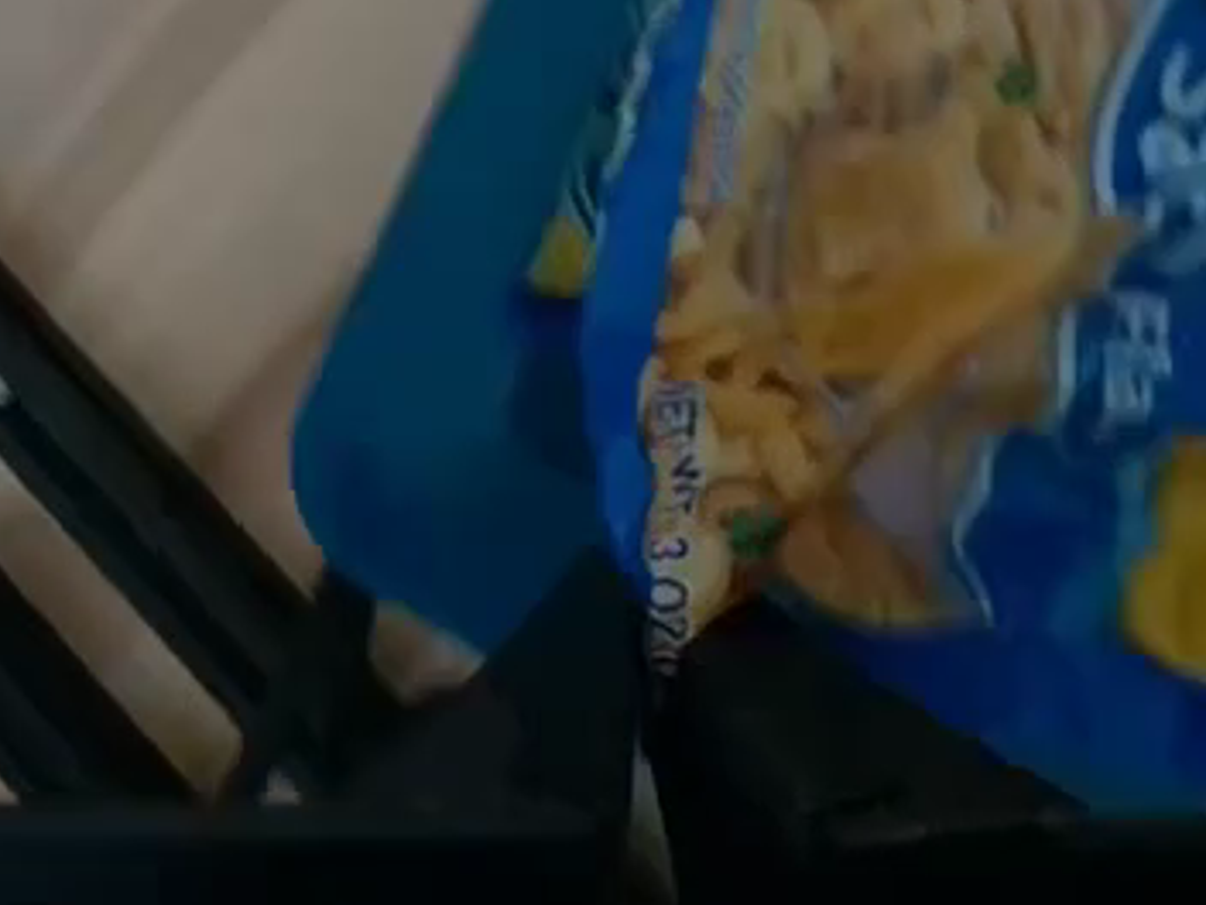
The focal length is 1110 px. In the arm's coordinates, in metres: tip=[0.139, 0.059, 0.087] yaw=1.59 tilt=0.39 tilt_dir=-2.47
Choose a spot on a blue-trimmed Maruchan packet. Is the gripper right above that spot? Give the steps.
Blue-trimmed Maruchan packet: pixel (991, 221)
Spot straight below the gripper: (738, 485)
Gap right in the picture ≈ 0.031 m
Gap up in the picture ≈ 0.035 m
Picture right, in the arm's axes = (cos(yaw), sin(yaw)) = (cos(1.59), sin(1.59)) = (-0.019, 1.000)
Picture up, in the arm's axes = (-sin(yaw), cos(yaw)) = (-1.000, -0.019)
Move = gap right · picture right + gap up · picture up = 0.031 · (-0.019, 1.000) + 0.035 · (-1.000, -0.019) = (-0.036, 0.030) m
New position = tip + move = (0.139, 0.059) + (-0.036, 0.030) = (0.103, 0.089) m
Distance to move = √((-0.036)² + 0.030²) = 0.047 m
Lined up (within 0.02 m)? 0.047 ≥ 0.02, so no
